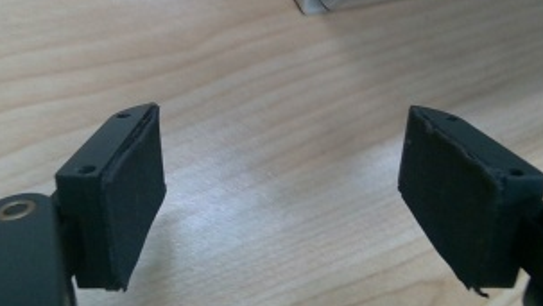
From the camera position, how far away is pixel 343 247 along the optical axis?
135mm

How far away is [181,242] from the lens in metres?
0.127

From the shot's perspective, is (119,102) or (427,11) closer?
(119,102)

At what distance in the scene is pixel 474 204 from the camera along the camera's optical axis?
0.080m

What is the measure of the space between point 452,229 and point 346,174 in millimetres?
62

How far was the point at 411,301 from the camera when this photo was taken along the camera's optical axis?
0.131m

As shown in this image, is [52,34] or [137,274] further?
[52,34]

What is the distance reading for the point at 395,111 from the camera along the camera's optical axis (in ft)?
0.545

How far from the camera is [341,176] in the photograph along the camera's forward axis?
148 millimetres

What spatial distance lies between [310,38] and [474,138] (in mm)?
106

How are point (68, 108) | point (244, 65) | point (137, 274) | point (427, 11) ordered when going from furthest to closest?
point (427, 11) > point (244, 65) > point (68, 108) > point (137, 274)

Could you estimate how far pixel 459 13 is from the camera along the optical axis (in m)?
0.203

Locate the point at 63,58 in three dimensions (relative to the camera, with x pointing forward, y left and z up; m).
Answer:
(0.149, 0.082, 0.037)

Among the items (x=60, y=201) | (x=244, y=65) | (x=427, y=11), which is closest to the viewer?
(x=60, y=201)

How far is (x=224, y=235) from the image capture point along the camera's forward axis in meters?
0.130

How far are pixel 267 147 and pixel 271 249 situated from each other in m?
0.038

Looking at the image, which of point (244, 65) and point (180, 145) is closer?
point (180, 145)

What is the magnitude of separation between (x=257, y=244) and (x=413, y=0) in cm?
15.2

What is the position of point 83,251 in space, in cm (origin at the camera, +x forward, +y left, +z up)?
(7.2, 3.5, -1.8)

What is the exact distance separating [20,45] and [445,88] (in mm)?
180

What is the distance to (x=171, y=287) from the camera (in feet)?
0.395

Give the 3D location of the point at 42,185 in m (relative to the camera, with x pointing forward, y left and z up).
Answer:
(0.126, 0.076, -0.011)
